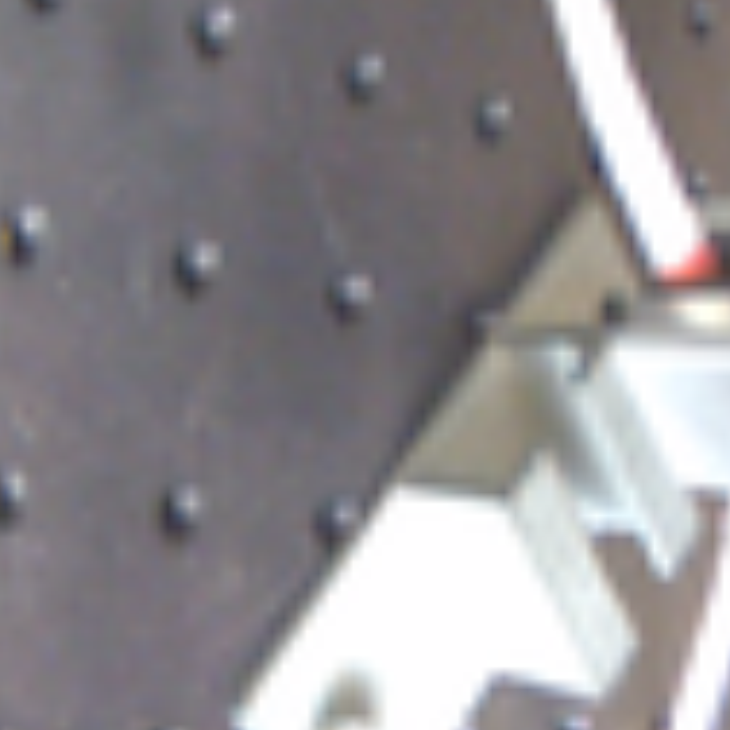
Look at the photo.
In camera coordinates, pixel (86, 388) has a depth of 153 millimeters.
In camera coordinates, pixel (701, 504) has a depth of 217 millimeters.
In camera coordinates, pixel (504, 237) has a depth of 191 millimeters.
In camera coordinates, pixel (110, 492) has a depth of 155 millimeters.
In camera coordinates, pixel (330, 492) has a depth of 173 millimeters.
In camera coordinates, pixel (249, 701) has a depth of 164 millimeters.
